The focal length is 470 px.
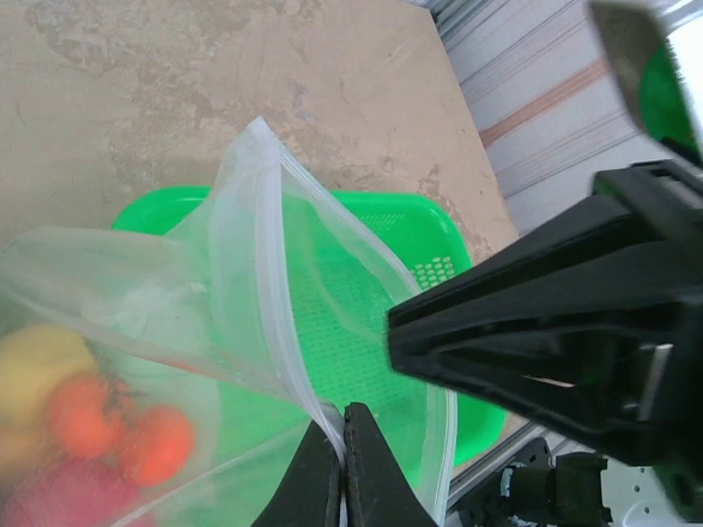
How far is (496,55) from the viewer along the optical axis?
2.789ft

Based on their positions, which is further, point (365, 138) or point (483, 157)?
point (483, 157)

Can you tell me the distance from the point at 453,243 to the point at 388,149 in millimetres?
203

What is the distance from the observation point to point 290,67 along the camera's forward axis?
0.586m

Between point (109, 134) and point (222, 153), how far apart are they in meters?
0.110

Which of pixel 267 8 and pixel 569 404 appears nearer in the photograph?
pixel 569 404

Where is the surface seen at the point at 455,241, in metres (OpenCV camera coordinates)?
(0.115, -0.024, 0.522)

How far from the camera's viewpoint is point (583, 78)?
75.3cm

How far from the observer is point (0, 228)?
339mm

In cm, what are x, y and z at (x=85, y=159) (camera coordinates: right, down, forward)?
(-23.2, -9.0, 39.6)

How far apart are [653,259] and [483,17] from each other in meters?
0.880

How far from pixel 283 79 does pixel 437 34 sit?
16.26 inches

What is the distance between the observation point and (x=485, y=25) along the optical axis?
0.854 meters

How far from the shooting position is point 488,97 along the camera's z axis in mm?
874

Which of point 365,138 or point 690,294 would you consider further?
point 365,138

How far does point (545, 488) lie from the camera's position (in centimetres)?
53.6

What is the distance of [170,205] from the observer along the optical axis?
0.330m
